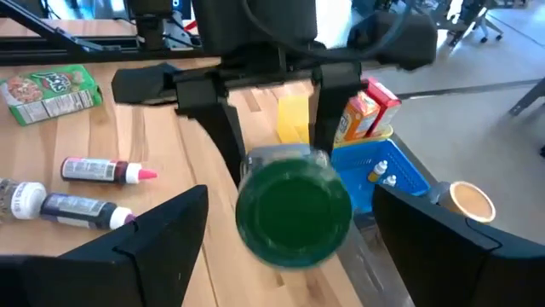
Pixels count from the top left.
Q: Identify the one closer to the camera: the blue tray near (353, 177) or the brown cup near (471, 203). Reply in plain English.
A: Comparing the blue tray near (353, 177) with the brown cup near (471, 203), the nearer to the camera is the brown cup.
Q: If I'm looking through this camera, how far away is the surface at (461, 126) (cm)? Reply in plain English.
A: The photo places the surface at (461, 126) at a depth of 220.4 centimeters.
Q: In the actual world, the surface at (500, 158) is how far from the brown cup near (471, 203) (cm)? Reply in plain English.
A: distance from the surface at (500, 158) to the brown cup near (471, 203) is roughly 220.7 centimeters
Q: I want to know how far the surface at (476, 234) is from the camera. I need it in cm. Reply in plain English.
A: The distance from the camera to the surface at (476, 234) comes out to 6.7 centimeters.
